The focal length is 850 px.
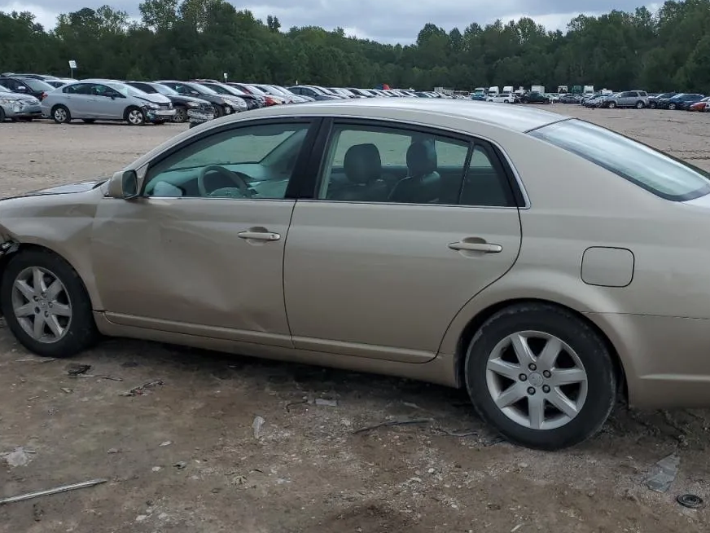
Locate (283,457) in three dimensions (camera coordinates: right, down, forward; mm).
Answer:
(-337, 906, 4040)

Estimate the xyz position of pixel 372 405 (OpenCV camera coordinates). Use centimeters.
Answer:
(10, 76, 464)

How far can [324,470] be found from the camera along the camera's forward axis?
12.8 ft

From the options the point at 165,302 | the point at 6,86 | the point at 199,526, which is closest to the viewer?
the point at 199,526

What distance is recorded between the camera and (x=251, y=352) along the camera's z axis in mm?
4737

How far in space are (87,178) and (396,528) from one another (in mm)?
11729

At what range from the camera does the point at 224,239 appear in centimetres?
463

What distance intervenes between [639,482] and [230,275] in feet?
7.66

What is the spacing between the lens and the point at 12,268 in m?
5.38

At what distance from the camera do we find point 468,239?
13.1ft

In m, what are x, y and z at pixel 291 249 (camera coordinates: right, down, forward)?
(-0.32, -0.09, 4.43)

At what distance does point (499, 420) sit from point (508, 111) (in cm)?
176

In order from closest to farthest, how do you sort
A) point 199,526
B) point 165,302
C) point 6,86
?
point 199,526, point 165,302, point 6,86

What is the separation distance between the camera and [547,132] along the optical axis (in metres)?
4.33

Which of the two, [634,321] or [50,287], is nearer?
[634,321]

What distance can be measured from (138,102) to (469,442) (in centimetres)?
2743

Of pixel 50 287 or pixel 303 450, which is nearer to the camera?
pixel 303 450

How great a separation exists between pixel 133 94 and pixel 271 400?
26.9 m

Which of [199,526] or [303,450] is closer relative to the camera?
[199,526]

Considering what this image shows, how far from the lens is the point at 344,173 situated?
177 inches

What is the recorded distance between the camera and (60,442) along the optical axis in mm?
4225

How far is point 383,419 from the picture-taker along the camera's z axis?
14.6 ft

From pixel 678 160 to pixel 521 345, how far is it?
178 centimetres
